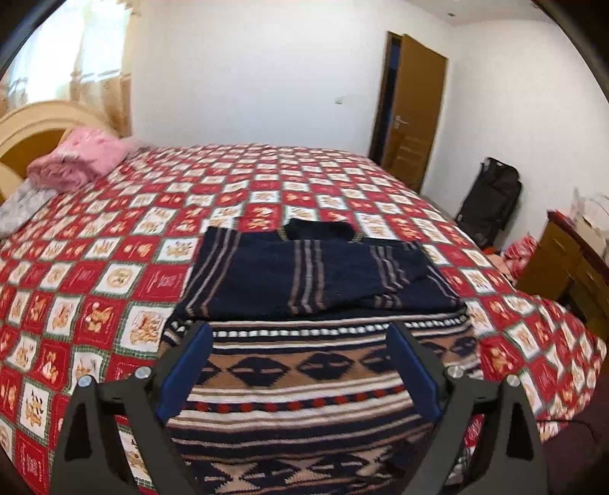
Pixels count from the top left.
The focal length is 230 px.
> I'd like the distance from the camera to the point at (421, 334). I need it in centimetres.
27.3
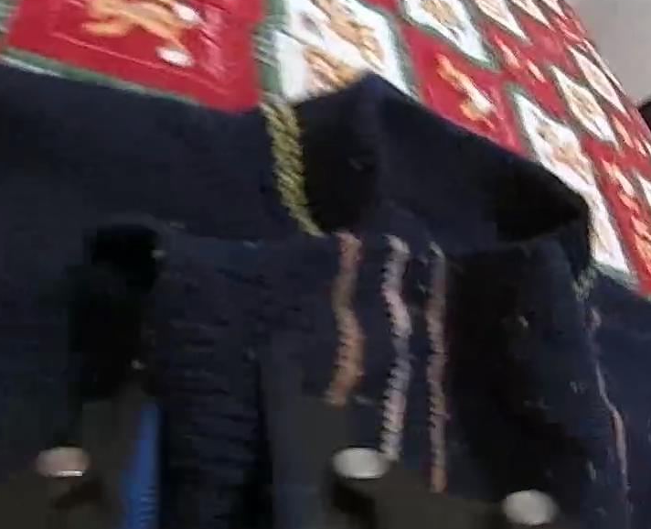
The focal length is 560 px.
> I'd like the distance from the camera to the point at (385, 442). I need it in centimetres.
12.5
